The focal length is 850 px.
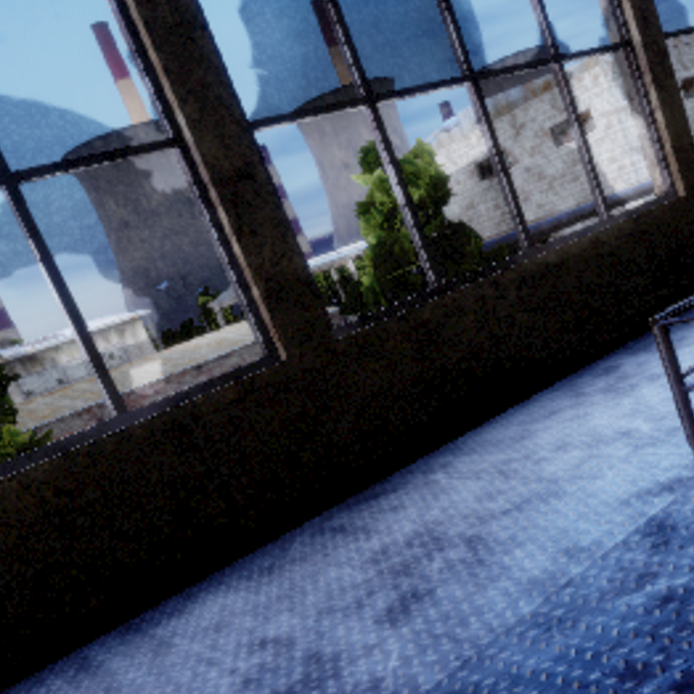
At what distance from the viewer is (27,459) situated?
14.8ft

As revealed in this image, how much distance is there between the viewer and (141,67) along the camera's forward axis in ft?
16.8

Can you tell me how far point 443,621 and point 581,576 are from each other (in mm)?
516

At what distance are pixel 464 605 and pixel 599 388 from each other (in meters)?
2.89

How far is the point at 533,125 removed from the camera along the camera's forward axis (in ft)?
146

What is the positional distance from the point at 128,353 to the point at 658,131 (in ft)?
146

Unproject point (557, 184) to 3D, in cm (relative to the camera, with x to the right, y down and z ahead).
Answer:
(1124, -842, 4449)

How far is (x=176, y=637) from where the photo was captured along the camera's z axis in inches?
156

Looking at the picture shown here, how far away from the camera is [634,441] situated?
13.2 feet

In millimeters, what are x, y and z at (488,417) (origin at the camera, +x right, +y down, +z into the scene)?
(1011, 499, 5838)

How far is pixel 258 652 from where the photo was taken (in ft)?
11.0

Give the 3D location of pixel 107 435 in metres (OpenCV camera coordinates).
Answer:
(-1.18, 0.48, 4.65)

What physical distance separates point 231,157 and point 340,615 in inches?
113

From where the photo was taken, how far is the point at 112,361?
56.4 meters

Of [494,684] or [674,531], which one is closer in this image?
[494,684]

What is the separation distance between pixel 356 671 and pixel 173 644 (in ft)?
4.45

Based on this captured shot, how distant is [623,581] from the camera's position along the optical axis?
2597 millimetres

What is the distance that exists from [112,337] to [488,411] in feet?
149

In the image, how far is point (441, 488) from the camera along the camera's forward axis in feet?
15.1
